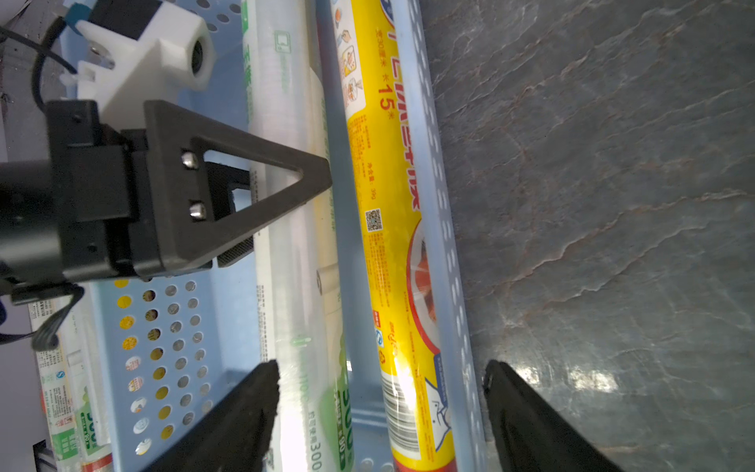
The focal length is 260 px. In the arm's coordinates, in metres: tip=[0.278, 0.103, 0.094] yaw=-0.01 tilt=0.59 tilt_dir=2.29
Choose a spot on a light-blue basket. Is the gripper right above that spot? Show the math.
Light-blue basket: at (208, 341)
Spot straight below the gripper: (411, 339)
Gap right in the picture ≈ -0.206 m
Gap up in the picture ≈ -0.051 m
Picture right, in the arm's axes = (cos(yaw), sin(yaw)) = (cos(-0.01), sin(-0.01)) = (1.000, -0.010)
Picture up, in the arm's axes = (-sin(yaw), cos(yaw)) = (0.010, 1.000)
Move = gap right × picture right + gap up × picture up = -0.206 × (1.000, -0.010) + (-0.051) × (0.010, 1.000) = (-0.207, -0.049) m
Target = tip + move = (0.278, 0.103) + (-0.207, -0.049) = (0.071, 0.054) m
Length of the move = √((-0.207)² + (-0.049)²) = 0.213 m
Lined up (within 0.02 m)? 0.213 ≥ 0.02, so no
